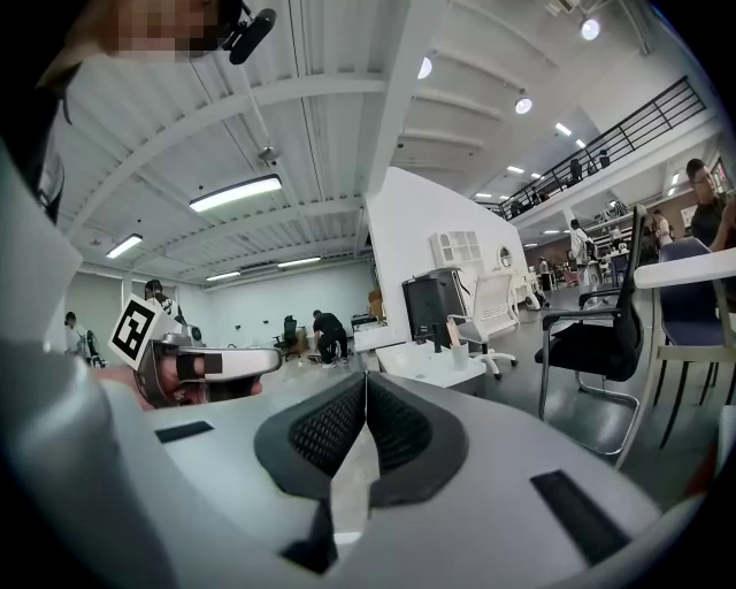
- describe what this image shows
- A fisheye view over a gripper's dark textured fingers in a large white workshop or office, with chairs, tables, a partition wall, a railed upper level and several people in the background.
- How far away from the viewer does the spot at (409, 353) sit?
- I'd say 1.09 m.
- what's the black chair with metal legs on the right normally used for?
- sitting on
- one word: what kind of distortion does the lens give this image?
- fisheye
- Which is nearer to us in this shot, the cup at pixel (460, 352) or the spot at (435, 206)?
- Closer: the cup at pixel (460, 352)
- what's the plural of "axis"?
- axes
